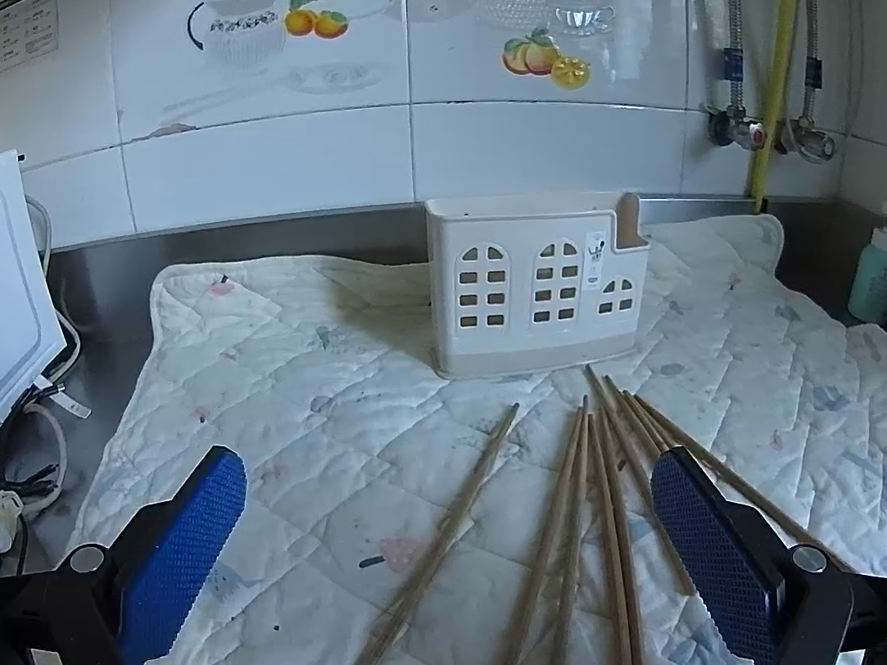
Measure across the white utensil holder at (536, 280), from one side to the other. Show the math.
Physical span ≈ 15.4 cm
Edge pixels: (535, 195), (545, 369)
Span in the image = √((545 − 535)² + (369 − 195)²) = 174 px
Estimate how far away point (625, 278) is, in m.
0.42
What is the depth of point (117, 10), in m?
0.39
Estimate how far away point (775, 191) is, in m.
0.59
